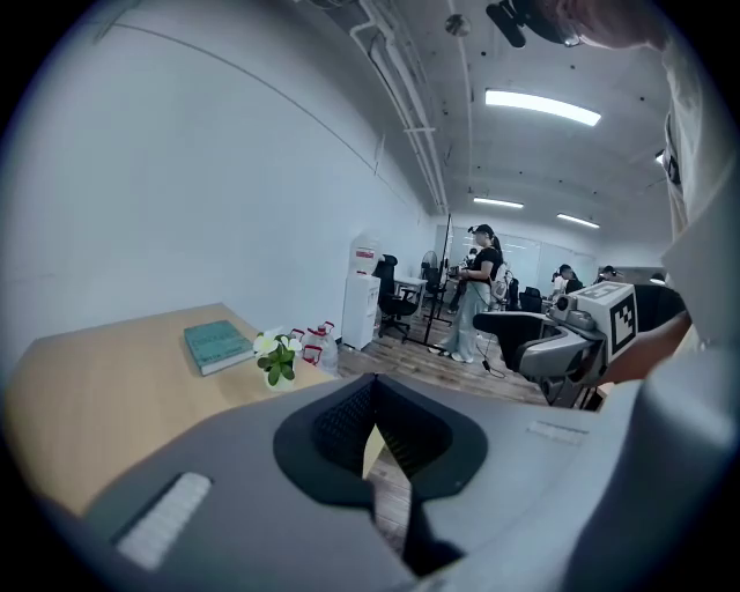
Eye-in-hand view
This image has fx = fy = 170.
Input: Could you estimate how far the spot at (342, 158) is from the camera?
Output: 1.32 metres
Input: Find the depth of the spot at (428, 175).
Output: 2.57 metres
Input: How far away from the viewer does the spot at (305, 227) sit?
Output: 1.20 metres
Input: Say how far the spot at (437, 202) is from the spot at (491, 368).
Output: 3.51 metres
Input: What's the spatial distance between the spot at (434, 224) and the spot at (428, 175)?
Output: 1.91 metres
